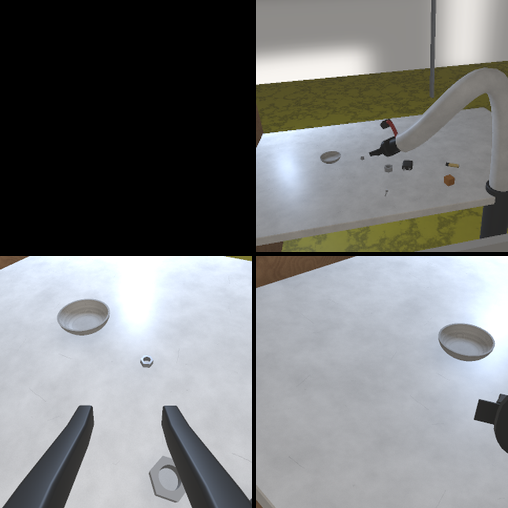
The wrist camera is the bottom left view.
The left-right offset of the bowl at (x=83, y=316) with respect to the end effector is 8.0 centimeters to the left.
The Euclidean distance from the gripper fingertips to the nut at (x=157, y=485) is 8.4 centimeters.
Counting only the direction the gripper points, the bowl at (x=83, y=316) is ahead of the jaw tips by 24.3 centimeters.
